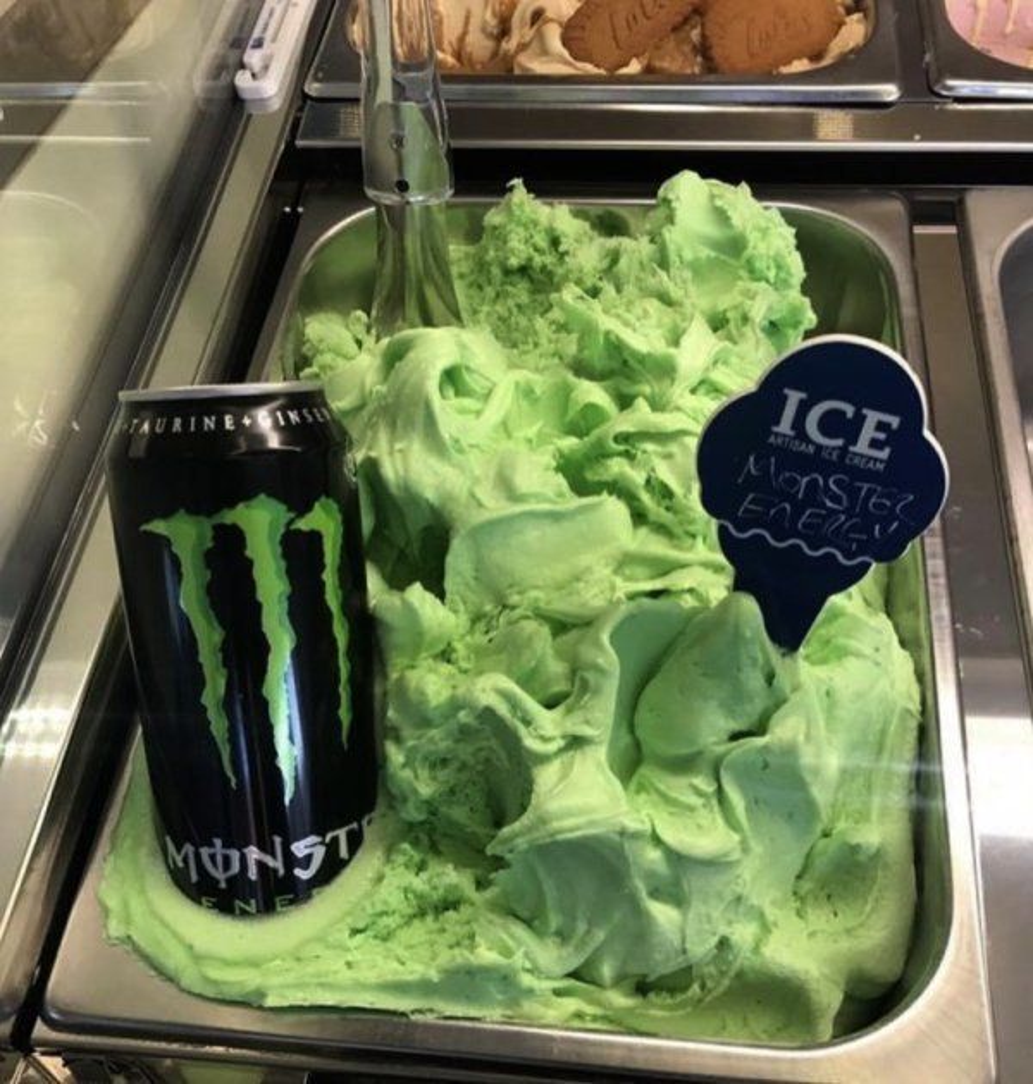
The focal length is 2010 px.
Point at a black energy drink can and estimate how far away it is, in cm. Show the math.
Location: (247, 637)
Opposite edges: (221, 389), (272, 905)
Size in pixels = √((272 - 221)² + (905 - 389)²) = 519 px
True size ≈ 14.4 cm
Depth = focal length × true size / size in pixels = 2010 × 14.4 / 519 = 55.8 cm
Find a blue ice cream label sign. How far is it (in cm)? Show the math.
Location: (822, 477)
Opposite edges: (770, 635), (877, 343)
Size in pixels = √((877 - 770)² + (635 - 343)²) = 311 px
True size ≈ 8.4 cm
Depth = focal length × true size / size in pixels = 2010 × 8.4 / 311 = 54.3 cm
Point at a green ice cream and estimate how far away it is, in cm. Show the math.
Location: (584, 670)
Opposite edges: (577, 1021), (605, 215)
Size in pixels = √((605 - 577)² + (1021 - 215)²) = 806 px
True size ≈ 24.8 cm
Depth = focal length × true size / size in pixels = 2010 × 24.8 / 806 = 61.8 cm
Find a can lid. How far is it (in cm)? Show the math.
Location: (217, 391)
Opposite edges: (119, 396), (321, 386)
Size in pixels = √((321 - 119)² + (396 - 386)²) = 202 px
True size ≈ 5.4 cm
Depth = focal length × true size / size in pixels = 2010 × 5.4 / 202 = 53.7 cm
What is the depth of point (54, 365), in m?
0.728
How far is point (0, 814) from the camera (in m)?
0.612
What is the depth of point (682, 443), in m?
0.687
